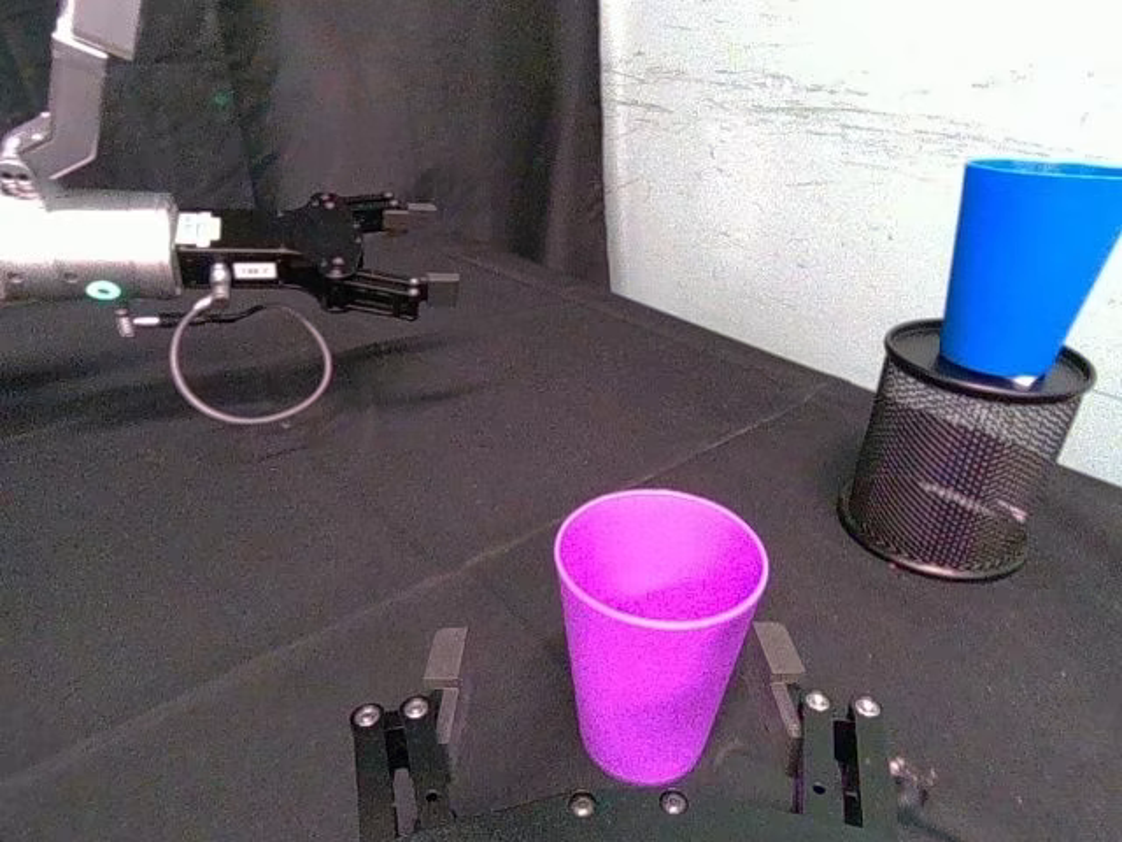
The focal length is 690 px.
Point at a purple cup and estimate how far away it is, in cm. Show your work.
Position in the image: (660, 569)
Edges: (650, 489), (691, 767)
Apparent size = √((691 - 650)² + (767 - 489)²) = 281 px
True size ≈ 9.3 cm
Distance from the camera = focal length × true size / apparent size = 690 × 9.3 / 281 = 22.8 cm
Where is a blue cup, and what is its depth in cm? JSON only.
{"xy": [1038, 220], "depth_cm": 25.6}
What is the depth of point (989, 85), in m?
0.61
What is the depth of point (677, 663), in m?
0.19
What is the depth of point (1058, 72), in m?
0.57
